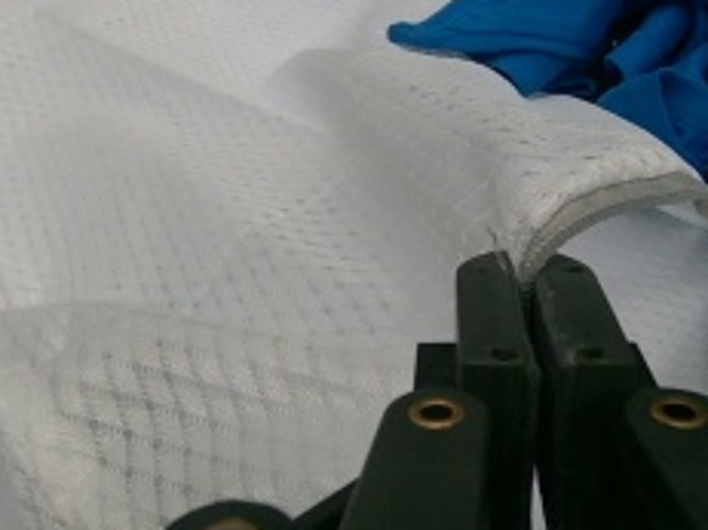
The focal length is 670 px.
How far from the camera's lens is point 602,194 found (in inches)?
4.51

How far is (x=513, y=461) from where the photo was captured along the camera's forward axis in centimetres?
7.5

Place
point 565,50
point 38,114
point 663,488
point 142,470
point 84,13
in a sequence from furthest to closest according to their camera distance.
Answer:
point 84,13 > point 38,114 > point 565,50 > point 142,470 > point 663,488

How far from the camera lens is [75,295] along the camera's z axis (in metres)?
0.220

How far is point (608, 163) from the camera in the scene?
0.119 metres

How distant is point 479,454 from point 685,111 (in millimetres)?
202

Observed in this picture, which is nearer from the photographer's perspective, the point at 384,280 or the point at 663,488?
the point at 663,488

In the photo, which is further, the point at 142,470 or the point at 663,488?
the point at 142,470

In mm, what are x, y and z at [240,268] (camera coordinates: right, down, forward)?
(-36, 1, 224)

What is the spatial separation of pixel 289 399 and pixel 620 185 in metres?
0.101

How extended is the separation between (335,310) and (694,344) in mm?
113

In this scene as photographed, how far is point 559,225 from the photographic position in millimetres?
111

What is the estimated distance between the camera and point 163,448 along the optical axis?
169 millimetres

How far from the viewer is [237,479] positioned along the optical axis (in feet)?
0.547

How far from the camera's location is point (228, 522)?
0.203 feet

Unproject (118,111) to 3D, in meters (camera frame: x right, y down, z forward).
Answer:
(-0.095, -0.062, 0.288)

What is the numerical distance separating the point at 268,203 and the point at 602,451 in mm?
187

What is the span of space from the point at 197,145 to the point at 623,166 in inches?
7.48

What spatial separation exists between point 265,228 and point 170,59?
0.400 feet

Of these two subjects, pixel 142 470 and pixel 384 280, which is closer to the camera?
pixel 142 470

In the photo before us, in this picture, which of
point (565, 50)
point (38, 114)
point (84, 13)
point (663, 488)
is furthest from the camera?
point (84, 13)

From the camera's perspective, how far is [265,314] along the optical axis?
0.690 feet

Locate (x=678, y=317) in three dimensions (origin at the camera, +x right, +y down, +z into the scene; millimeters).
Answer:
(106, 17, 204)
